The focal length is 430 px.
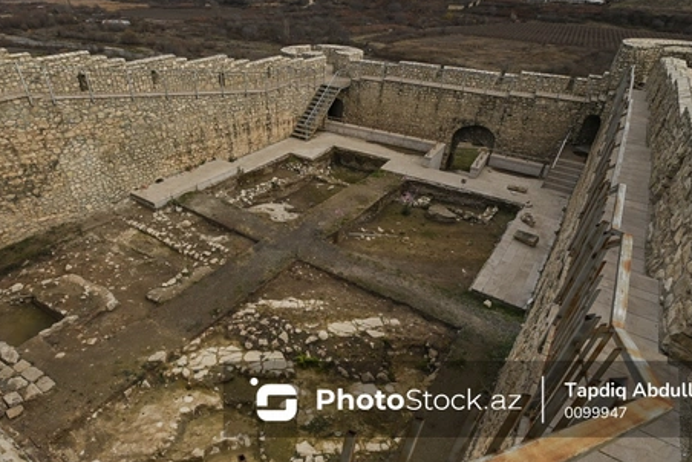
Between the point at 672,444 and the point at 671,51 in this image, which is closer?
the point at 672,444

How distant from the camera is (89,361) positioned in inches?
265

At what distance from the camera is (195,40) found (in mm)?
36470

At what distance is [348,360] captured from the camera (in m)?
7.46

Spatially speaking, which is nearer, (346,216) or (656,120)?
(656,120)

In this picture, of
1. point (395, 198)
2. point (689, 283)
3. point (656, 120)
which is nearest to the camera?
point (689, 283)

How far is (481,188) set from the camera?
549 inches

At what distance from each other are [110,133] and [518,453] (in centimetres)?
1166

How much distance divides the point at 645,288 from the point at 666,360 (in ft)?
3.38

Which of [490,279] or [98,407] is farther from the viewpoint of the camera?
[490,279]

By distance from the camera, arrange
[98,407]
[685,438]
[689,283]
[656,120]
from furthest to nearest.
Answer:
1. [656,120]
2. [98,407]
3. [689,283]
4. [685,438]

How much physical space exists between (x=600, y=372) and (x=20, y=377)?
303 inches

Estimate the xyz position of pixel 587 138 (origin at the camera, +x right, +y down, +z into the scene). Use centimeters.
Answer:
(792, -302, 1555)

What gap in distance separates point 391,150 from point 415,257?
6486mm

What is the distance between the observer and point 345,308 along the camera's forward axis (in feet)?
28.5

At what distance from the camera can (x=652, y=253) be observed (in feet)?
15.8

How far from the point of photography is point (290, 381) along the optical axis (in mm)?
6994

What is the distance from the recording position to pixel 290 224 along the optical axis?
37.2ft

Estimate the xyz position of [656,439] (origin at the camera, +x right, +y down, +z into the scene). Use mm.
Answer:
(2078, 1423, 3074)

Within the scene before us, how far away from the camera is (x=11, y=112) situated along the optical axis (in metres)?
8.87

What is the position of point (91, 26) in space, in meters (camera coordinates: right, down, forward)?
(-24.81, -19.77, 41.05)

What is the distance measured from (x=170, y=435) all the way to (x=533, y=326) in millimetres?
5411

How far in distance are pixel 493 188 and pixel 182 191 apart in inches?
368
